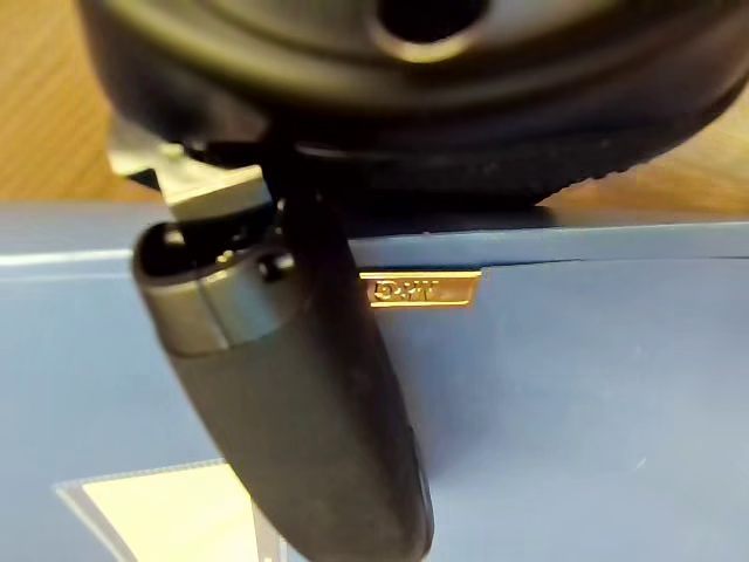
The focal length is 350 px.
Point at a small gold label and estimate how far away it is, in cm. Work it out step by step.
Location: (420, 289)
Edge pixels: (367, 290), (475, 288)
Span in pixels = √((475 - 367)² + (290 - 288)²) = 108 px
Real span ≈ 2.5 cm
Distance = focal length · real span / span in pixels = 350 · 2.5 / 108 = 8.1 cm
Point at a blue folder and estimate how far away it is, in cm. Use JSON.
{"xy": [562, 399], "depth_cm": 12.4}
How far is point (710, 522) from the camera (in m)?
0.172
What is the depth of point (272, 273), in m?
0.064
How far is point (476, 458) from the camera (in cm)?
13.1
